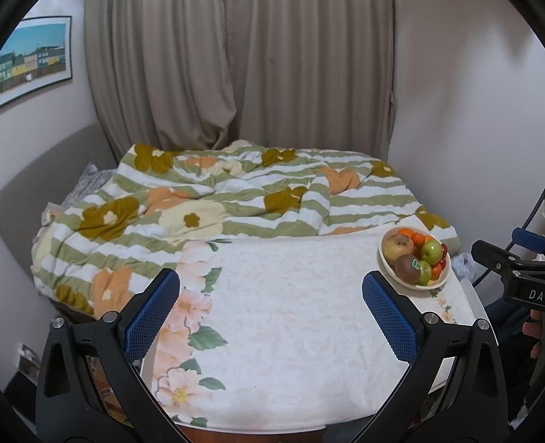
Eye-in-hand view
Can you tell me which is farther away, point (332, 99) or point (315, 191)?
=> point (332, 99)
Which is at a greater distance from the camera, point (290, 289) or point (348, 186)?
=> point (348, 186)
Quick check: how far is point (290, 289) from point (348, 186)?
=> ~77.3 centimetres
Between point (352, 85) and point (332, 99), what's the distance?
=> ~19.0 centimetres
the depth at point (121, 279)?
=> ~61.1 centimetres
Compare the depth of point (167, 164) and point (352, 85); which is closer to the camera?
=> point (167, 164)
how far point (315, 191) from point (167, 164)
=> ~75.4 centimetres
